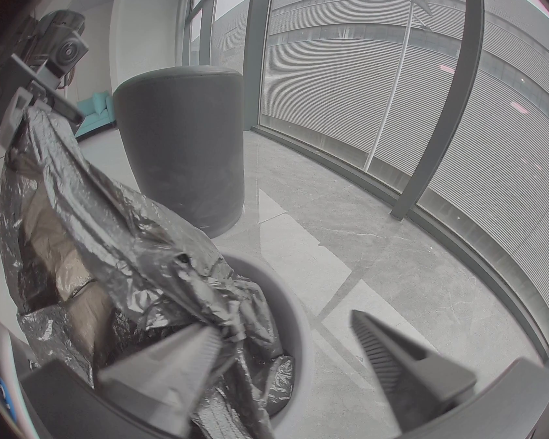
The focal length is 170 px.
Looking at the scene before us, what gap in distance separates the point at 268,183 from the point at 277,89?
0.92 metres

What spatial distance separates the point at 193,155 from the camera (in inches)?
12.87

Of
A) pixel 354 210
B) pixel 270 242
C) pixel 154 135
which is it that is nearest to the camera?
pixel 154 135

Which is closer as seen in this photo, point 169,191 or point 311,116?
point 169,191

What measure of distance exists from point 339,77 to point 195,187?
978mm

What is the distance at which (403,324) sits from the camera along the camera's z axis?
316mm

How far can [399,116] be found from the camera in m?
0.59

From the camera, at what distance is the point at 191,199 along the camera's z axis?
39.0cm

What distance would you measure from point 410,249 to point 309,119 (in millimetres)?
992

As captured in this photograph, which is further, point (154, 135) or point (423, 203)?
point (423, 203)

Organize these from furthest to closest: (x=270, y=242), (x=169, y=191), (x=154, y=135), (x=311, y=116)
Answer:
1. (x=311, y=116)
2. (x=270, y=242)
3. (x=169, y=191)
4. (x=154, y=135)

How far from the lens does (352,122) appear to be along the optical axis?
2.652ft

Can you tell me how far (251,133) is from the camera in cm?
150.4

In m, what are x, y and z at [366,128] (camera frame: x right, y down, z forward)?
(0.486, -0.494, 0.757)

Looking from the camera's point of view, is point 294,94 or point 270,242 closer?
point 270,242

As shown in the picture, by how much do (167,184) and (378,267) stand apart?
2.079 ft

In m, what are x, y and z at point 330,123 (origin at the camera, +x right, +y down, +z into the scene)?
(0.338, -0.596, 0.922)

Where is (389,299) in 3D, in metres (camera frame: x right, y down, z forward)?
(0.321, 0.224, 0.376)

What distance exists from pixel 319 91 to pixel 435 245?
1.07 metres

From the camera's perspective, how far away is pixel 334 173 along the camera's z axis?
95.6 centimetres

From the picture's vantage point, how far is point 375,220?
64.3cm

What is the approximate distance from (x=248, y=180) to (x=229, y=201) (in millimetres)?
355

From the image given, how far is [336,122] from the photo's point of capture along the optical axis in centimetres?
88.6
